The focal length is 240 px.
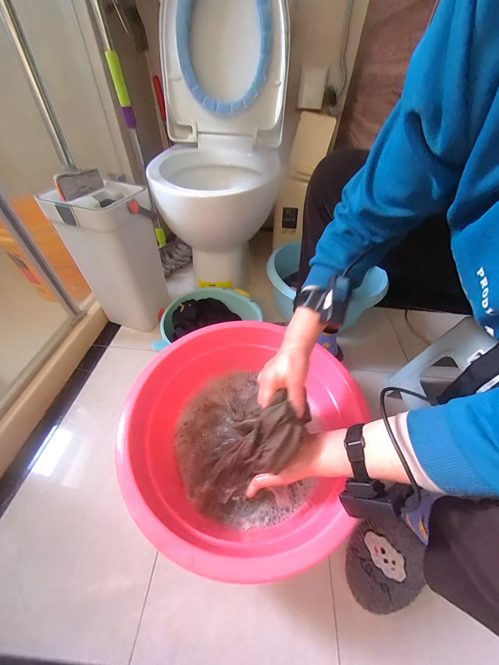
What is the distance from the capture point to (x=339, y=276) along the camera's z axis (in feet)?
1.069

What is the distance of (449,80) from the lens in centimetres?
16.6

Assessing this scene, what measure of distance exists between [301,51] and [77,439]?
136.0cm

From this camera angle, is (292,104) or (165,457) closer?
(165,457)

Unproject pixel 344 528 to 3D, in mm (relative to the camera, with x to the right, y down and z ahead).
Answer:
(122, 254, 310)

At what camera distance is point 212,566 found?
11.32 inches

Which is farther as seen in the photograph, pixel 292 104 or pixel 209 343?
pixel 292 104

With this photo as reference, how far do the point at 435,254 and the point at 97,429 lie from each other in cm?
104.7

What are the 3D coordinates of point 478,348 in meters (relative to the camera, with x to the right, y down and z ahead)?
(0.400, 0.028, 0.419)

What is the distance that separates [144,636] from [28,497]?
0.312m

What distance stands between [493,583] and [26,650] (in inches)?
23.98

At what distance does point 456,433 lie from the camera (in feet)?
0.782

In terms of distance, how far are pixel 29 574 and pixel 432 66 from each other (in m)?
0.806

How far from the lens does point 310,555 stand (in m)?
0.294

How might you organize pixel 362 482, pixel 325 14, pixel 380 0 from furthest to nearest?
pixel 325 14
pixel 380 0
pixel 362 482

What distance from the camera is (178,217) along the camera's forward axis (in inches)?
21.19

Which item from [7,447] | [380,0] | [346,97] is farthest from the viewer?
[346,97]

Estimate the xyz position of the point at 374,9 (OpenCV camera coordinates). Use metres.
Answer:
(0.393, -1.015, 0.753)

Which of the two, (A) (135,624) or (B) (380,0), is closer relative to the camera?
(A) (135,624)

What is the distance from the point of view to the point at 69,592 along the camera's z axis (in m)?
0.390

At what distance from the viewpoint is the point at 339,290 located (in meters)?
0.320

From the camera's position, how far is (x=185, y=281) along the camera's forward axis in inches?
39.33

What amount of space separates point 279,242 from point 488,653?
1.138m
